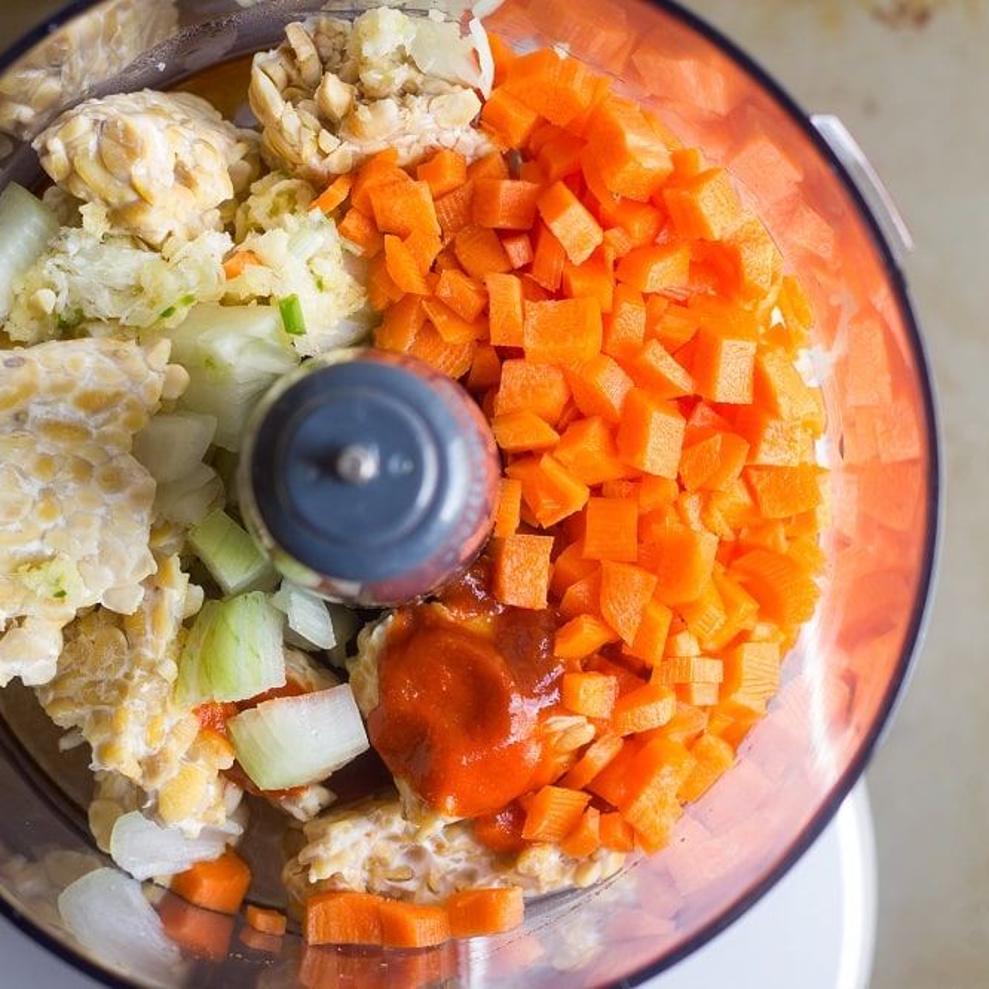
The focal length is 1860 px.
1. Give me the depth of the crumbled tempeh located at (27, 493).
13.1 in
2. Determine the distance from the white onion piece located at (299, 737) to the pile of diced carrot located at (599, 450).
3.0 in
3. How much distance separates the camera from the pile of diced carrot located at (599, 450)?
13.5 in
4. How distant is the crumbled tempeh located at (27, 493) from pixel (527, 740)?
4.0 in
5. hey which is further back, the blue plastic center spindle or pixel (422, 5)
pixel (422, 5)
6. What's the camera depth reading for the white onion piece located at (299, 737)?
13.5 in
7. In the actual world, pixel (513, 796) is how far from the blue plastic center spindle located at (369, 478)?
3.0 in
